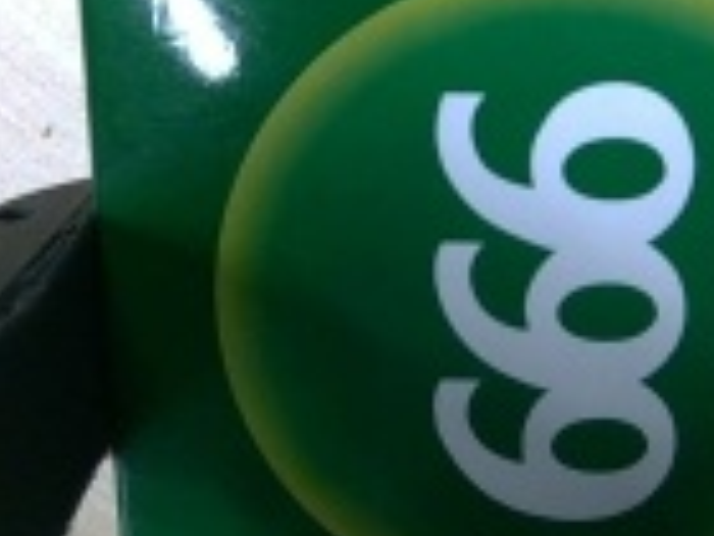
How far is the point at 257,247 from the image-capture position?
0.085 meters

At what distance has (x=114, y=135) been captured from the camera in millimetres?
83

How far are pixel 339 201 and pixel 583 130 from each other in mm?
19

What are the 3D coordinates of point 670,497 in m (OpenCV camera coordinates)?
(0.025, 0.018, 0.087)

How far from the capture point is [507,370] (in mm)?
85

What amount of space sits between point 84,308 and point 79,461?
12mm

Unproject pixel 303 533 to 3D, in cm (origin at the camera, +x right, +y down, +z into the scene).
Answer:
(-0.4, 2.1, 9.2)

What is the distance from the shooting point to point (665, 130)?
0.078m

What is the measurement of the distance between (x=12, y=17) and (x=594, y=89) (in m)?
0.108

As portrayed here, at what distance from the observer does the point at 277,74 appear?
0.080 metres

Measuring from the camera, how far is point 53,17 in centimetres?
15.9

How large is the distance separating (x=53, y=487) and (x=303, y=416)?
0.019 meters

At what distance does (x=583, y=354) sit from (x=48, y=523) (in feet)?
0.134

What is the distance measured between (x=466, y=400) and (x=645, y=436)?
14 millimetres

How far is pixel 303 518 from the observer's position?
0.300 feet

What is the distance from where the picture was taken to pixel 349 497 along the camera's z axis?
0.090 metres

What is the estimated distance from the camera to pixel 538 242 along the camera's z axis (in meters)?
0.082

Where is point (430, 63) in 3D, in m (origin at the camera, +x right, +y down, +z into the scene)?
(0.005, -0.015, 0.078)
